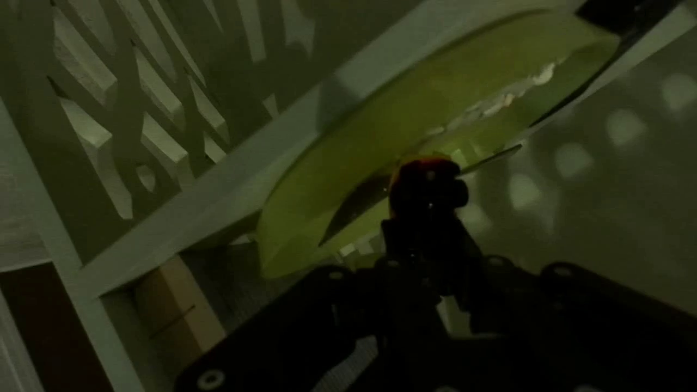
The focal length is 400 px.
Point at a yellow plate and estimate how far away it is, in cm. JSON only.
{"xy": [502, 55], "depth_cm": 12.7}
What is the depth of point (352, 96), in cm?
12.9
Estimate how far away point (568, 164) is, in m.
0.32
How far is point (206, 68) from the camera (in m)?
0.42
